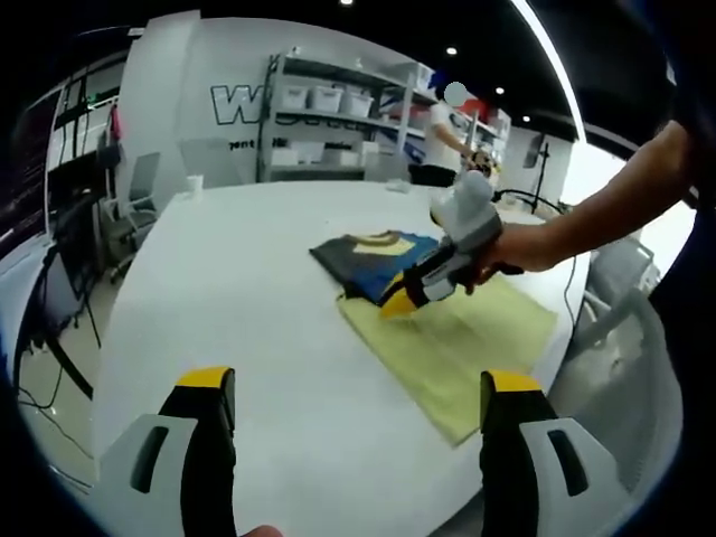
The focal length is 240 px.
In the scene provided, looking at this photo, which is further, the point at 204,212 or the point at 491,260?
the point at 204,212

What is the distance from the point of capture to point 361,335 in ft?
0.914

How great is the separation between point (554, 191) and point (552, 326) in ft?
18.358

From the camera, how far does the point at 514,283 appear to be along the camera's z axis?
1.496 feet

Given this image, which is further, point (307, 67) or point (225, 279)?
point (307, 67)

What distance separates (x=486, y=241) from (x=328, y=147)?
9.501ft

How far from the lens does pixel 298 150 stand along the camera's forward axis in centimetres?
216.8

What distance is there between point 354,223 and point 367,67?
3.054 m

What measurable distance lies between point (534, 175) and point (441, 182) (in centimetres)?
387.3

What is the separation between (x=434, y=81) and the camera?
2913 millimetres

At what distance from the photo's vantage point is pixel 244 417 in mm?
161

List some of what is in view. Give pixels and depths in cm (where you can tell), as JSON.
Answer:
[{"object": "white cup", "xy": [192, 185], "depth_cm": 67.8}, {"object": "garment", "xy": [369, 251], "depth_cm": 47.8}, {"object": "office chair", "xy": [140, 185]}, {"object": "white table", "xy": [246, 302], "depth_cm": 29.5}, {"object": "person", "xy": [448, 125], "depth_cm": 144.5}, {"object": "yellow template", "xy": [459, 336], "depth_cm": 29.4}]

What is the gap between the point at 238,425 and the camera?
152mm

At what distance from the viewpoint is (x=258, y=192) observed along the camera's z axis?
825 millimetres

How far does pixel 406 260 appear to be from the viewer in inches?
18.24

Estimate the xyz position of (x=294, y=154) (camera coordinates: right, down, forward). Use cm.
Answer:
(-63.2, -105.6, 198.5)

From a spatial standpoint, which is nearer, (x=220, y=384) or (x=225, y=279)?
(x=220, y=384)

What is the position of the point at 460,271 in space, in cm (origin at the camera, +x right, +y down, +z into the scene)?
(11.0, 0.4, 25.3)
